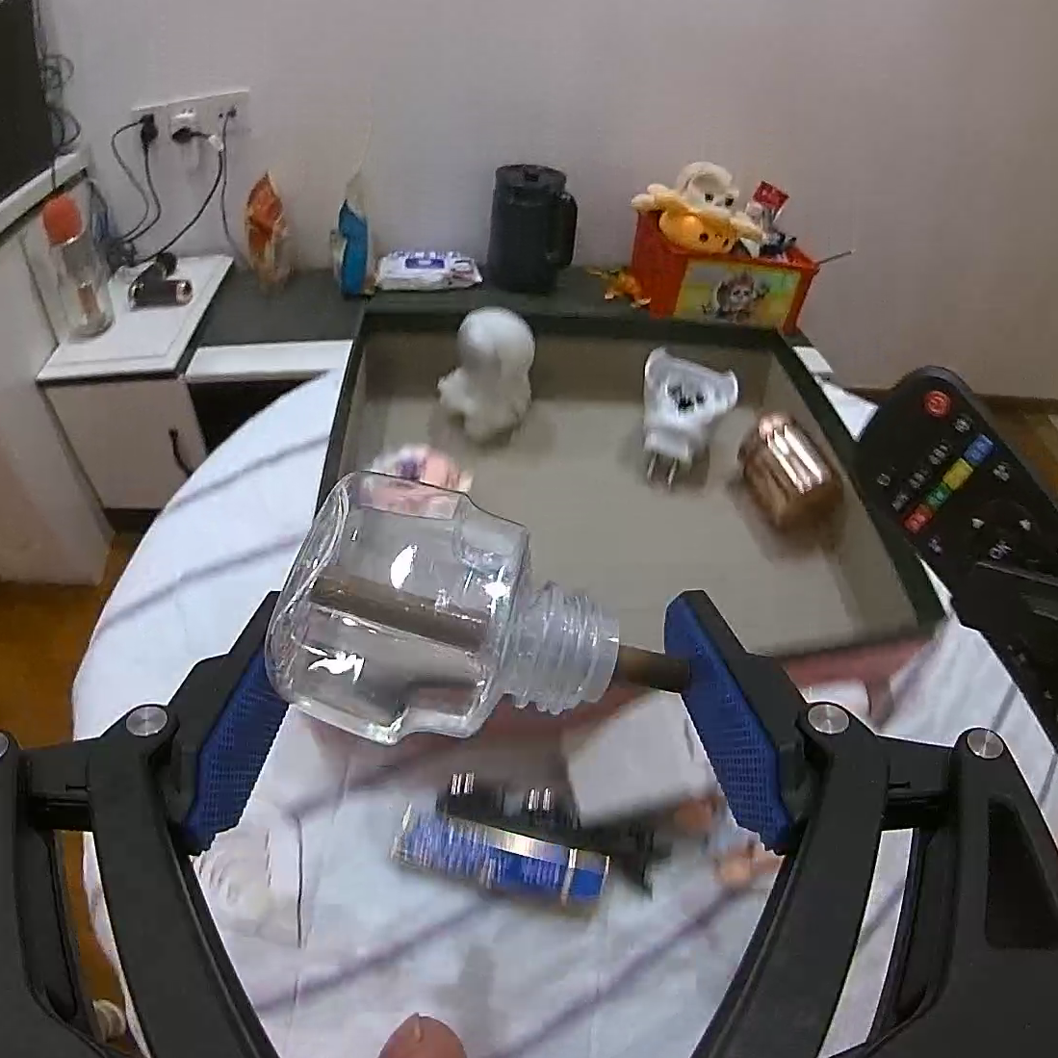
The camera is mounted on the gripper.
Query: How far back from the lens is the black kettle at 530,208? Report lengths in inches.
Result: 39.0
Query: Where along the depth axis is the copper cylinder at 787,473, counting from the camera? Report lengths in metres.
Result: 0.295
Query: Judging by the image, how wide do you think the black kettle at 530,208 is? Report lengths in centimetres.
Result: 15.5
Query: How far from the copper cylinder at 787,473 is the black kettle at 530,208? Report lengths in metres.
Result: 0.822
